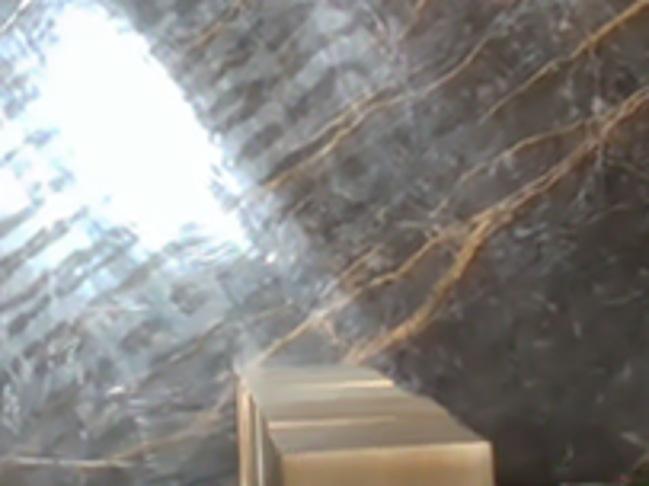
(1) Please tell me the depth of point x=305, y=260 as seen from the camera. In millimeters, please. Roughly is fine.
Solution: 352
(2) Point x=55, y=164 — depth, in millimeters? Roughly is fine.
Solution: 347
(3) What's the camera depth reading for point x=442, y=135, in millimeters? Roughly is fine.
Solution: 356
